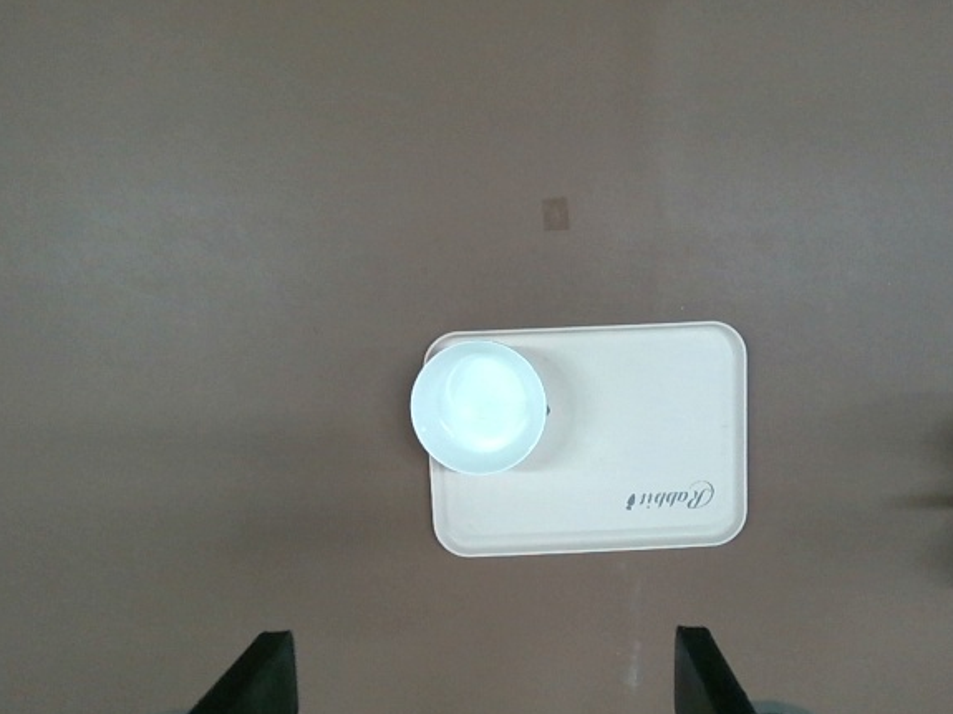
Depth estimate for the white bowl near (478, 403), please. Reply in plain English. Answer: 60.0 centimeters.
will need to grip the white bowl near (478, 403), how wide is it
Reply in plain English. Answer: 11.9 centimeters wide.
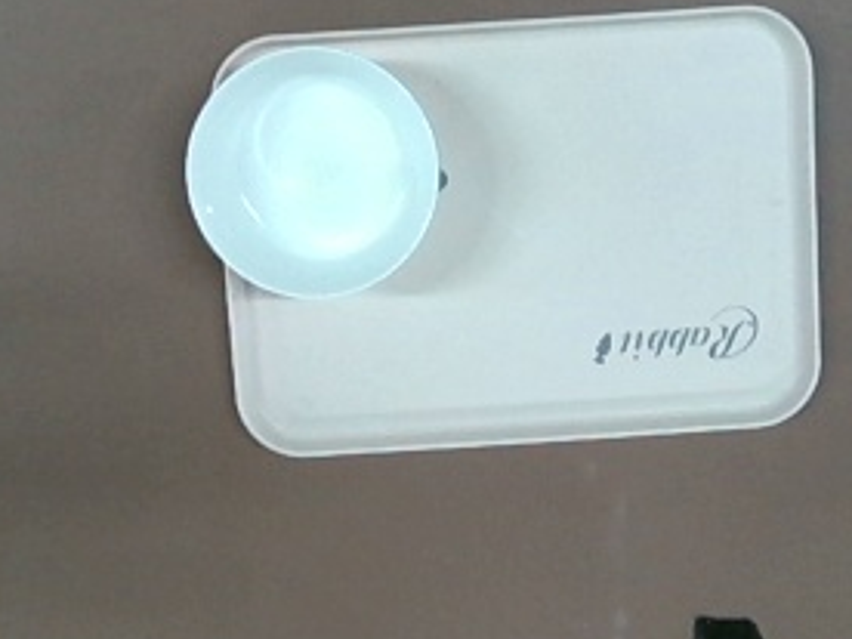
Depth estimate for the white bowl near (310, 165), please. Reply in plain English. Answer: 60.0 centimeters.
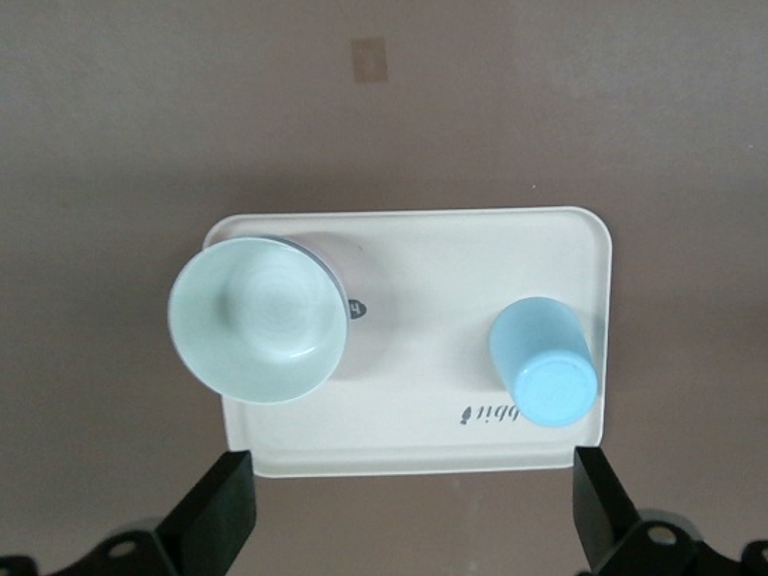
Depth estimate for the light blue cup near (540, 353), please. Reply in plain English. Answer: 34.6 centimeters.
